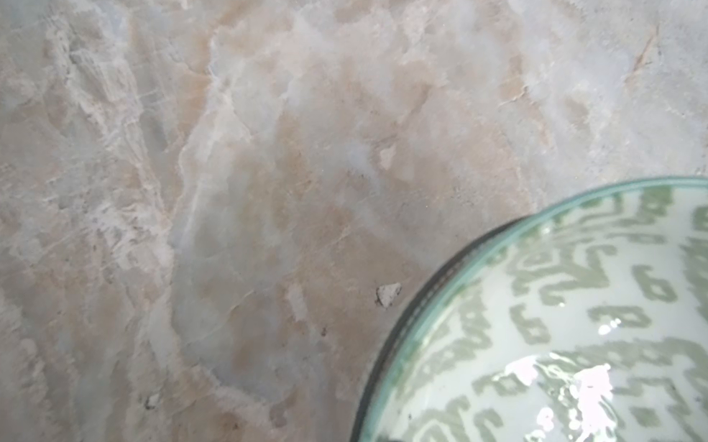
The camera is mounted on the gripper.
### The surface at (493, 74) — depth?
It's roughly 17.7 cm from the lens.

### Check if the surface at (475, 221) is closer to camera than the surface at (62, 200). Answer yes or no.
No

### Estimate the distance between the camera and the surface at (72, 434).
It's 13.4 cm away.

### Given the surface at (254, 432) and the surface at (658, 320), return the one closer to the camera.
The nearer one is the surface at (658, 320).

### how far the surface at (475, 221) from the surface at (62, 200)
They're about 12.9 cm apart.

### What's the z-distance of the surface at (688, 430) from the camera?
It's 12.6 cm away.

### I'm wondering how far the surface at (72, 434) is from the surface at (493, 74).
It comes to 17.1 cm.

